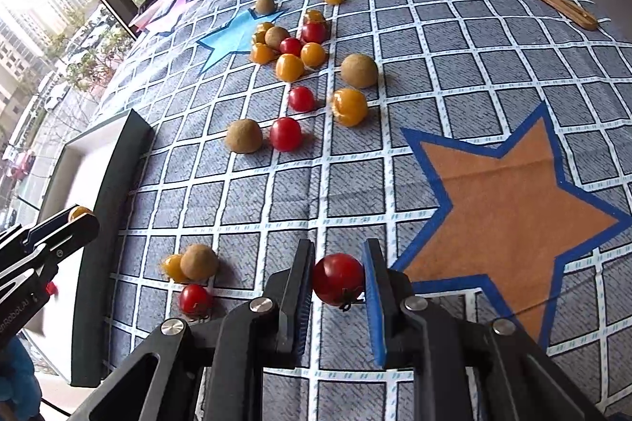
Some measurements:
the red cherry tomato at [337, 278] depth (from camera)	3.9 inches
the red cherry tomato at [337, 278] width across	0.8 inches
